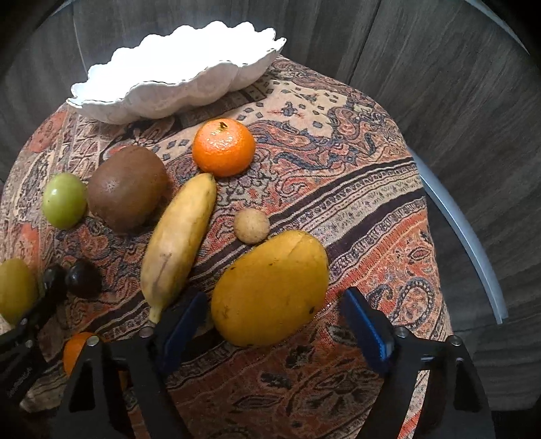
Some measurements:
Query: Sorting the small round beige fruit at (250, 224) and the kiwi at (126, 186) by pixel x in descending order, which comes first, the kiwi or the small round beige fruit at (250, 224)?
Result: the small round beige fruit
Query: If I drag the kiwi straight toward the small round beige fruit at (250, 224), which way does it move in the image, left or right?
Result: right
